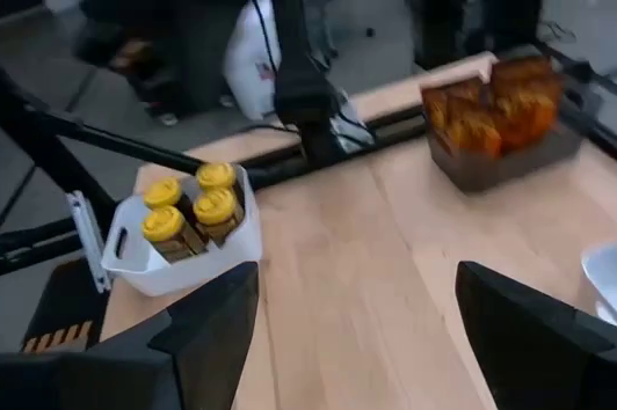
Quick check: fingertips to the yellow-lidded jars near (219, 207), along the approach axis, how far? Tell me briefly. -> Around 0.33 metres forward.
How far should you strafe to line up with the yellow-lidded jars near (219, 207)? Tell me briefly. -> For the yellow-lidded jars near (219, 207): 0.13 metres to the left.
